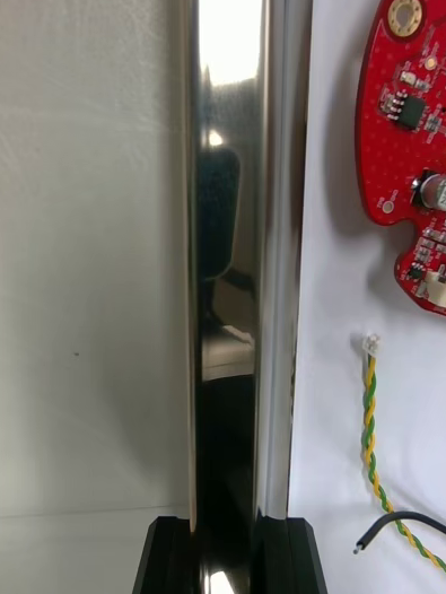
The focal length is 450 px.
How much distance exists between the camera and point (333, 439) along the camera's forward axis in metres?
0.115

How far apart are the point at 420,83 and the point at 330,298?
4.8 centimetres

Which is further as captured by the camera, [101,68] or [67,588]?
[67,588]

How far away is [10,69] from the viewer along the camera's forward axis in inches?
3.52

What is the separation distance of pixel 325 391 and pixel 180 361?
0.037 m

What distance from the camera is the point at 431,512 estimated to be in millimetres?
123

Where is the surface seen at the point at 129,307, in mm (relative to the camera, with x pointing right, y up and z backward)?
(-21, -3, -103)

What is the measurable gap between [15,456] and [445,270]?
0.110 meters

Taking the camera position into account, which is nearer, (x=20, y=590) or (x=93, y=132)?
(x=93, y=132)

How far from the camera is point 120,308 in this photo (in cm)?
10.3

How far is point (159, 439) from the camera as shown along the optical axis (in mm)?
112

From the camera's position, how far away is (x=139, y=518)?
0.384 ft

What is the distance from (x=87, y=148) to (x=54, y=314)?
37mm

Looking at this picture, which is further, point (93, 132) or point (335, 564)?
point (335, 564)

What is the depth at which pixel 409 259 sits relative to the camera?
0.093m

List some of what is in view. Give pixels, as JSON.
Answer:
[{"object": "black cable", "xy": [439, 527]}]

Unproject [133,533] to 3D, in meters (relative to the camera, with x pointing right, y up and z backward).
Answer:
(-0.024, -0.064, -0.118)

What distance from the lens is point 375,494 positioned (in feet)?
0.393
